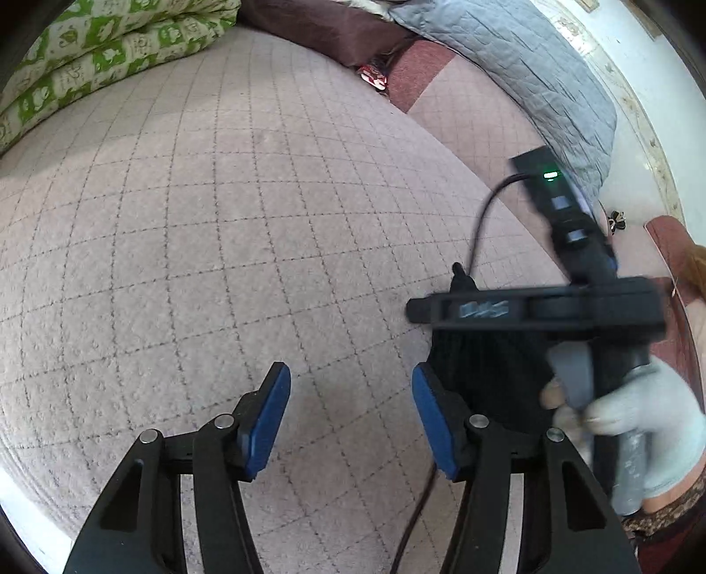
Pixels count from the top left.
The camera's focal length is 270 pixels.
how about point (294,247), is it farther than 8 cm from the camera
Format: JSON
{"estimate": true}
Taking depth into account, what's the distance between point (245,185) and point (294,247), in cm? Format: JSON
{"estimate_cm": 6.2}
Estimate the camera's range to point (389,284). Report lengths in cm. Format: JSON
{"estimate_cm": 21.0}
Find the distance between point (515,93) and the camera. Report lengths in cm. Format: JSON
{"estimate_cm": 37.0}
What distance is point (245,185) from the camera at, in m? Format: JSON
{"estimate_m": 0.177}
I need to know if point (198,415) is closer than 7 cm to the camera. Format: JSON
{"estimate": false}
